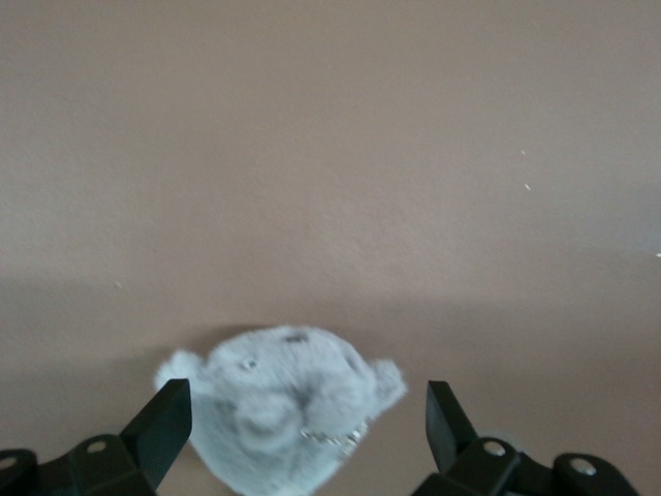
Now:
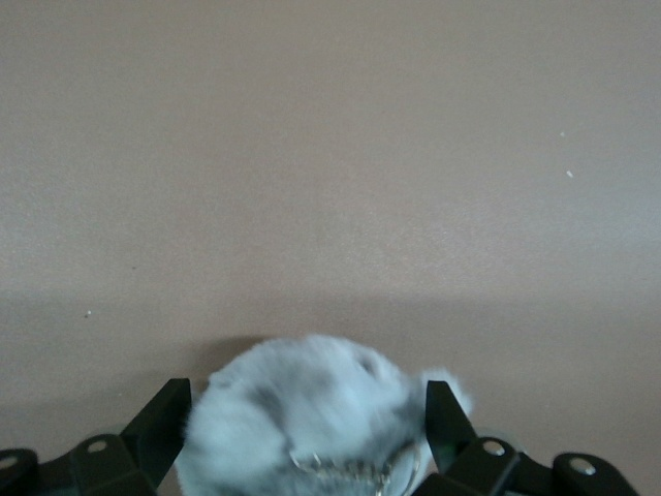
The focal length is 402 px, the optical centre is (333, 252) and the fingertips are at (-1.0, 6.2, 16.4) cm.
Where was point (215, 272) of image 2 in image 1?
[216, 258]
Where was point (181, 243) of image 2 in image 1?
[184, 234]
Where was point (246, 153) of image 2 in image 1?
[244, 158]
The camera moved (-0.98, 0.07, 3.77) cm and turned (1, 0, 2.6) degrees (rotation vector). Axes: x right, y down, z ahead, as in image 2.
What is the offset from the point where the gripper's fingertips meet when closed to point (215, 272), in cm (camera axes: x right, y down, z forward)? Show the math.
Match in image 1: (216, 258)
Lens distortion: small
With the camera's turn undone = (216, 258) rotated by (-1, 0, -2.6) degrees = (216, 270)
Shift in y = 270 − 272 = -2 px, too small to triangulate
Depth ≈ 17.9 cm
Right of the camera = (x − centre x) × depth ÷ focal length = (215 − 333) × 17.9 ÷ 402 = -5.3 cm
Down from the camera = (y − centre y) × depth ÷ focal length = (272 − 252) × 17.9 ÷ 402 = 0.9 cm
Offset = (right, down, depth) − fingertips = (-5.3, 0.9, 17.9) − (-1.0, 6.2, 16.4) = (-4.3, -5.3, 1.5) cm
Between the fingers? no
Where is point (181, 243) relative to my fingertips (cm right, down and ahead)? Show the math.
Match in image 1: (184, 234)
Lens distortion: small
With the camera's turn undone = (184, 234) rotated by (-1, 0, -2.6) degrees = (184, 248)
Shift in y = 248 − 243 = 5 px, too small to triangulate
Depth ≈ 17.6 cm
Right of the camera = (x − centre x) × depth ÷ focal length = (181 − 333) × 17.6 ÷ 402 = -6.7 cm
Down from the camera = (y − centre y) × depth ÷ focal length = (243 − 252) × 17.6 ÷ 402 = -0.4 cm
Offset = (right, down, depth) − fingertips = (-6.7, -0.4, 17.6) − (-1.0, 6.2, 16.4) = (-5.7, -6.6, 1.2) cm
Between the fingers? no
